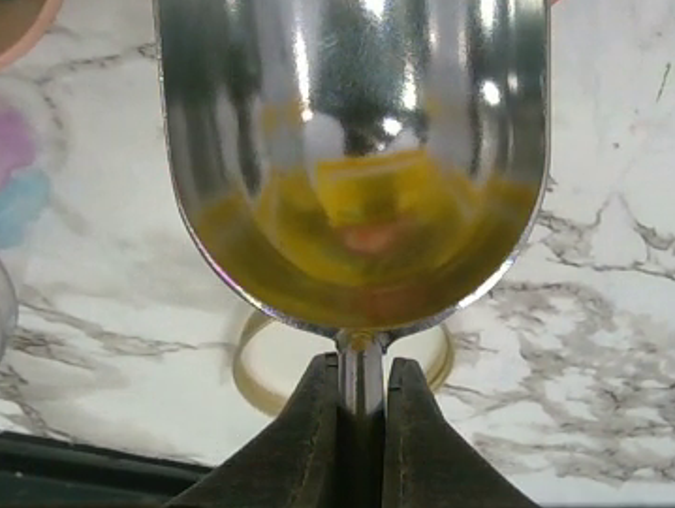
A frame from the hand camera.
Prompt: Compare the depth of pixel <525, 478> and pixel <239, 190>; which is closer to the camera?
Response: pixel <239, 190>

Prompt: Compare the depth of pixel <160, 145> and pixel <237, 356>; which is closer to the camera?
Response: pixel <160, 145>

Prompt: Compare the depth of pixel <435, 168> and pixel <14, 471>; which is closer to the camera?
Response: pixel <435, 168>

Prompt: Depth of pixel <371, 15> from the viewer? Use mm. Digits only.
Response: 114

